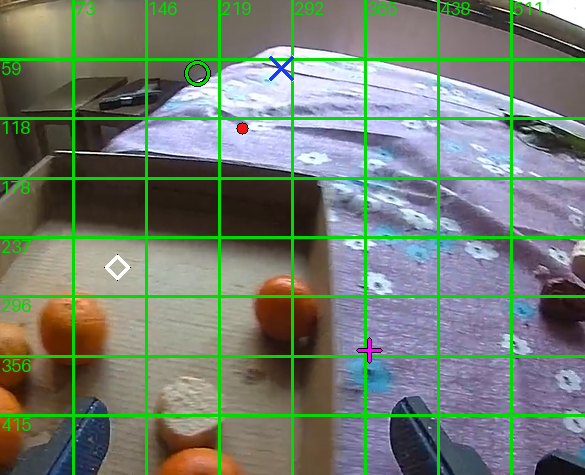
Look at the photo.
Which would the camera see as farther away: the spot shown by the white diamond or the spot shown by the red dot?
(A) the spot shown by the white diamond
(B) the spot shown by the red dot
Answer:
B
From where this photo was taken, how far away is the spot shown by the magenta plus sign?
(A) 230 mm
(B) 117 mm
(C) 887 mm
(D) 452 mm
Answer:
A
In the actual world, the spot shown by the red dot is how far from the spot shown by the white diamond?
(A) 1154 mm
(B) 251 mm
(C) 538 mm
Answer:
B
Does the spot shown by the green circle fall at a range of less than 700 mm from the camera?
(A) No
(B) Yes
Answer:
A
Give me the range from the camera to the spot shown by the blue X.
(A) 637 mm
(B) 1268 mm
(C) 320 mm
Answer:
A
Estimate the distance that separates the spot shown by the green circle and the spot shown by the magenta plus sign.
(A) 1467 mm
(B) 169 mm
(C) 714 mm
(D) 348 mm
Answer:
A
